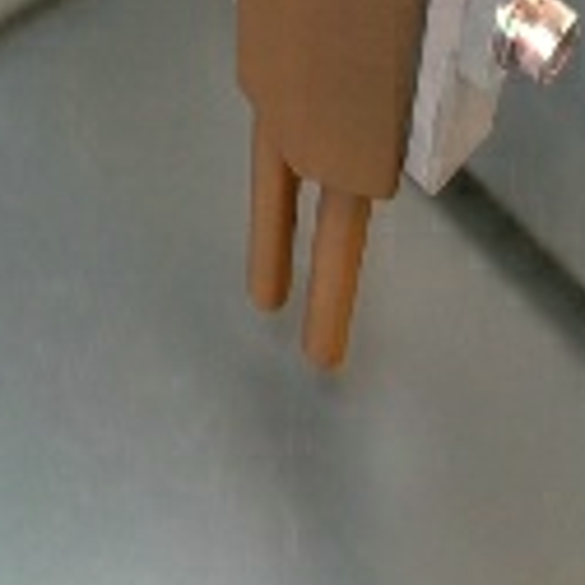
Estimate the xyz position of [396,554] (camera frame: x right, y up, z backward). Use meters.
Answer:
(0.027, -0.051, -0.195)

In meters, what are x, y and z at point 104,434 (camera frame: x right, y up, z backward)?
(-0.053, -0.029, -0.208)

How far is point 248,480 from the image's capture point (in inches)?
8.00

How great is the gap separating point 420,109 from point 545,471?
108 mm

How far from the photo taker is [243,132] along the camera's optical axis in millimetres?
258

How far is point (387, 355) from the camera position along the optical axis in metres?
0.220

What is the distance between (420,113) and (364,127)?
0.037 ft

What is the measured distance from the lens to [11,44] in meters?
0.273

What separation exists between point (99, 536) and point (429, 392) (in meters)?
0.096

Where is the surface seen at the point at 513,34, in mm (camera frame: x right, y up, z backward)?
(36, 31, -115)

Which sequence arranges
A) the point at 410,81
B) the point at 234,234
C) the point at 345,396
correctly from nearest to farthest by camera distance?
the point at 410,81 < the point at 345,396 < the point at 234,234

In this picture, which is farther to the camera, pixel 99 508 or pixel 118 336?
pixel 118 336

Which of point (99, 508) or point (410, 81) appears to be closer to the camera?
point (410, 81)

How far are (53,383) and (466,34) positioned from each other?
148 millimetres

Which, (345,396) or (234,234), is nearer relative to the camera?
(345,396)

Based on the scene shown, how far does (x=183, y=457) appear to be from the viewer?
0.206 metres

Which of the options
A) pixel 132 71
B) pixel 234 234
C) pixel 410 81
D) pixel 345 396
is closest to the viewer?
pixel 410 81

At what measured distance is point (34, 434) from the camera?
20.8 centimetres

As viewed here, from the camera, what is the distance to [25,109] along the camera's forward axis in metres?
0.260

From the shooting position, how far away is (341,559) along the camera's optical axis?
0.639ft

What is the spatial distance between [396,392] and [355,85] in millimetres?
99

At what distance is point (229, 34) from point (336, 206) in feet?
0.429

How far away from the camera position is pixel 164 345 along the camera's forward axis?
0.722 ft
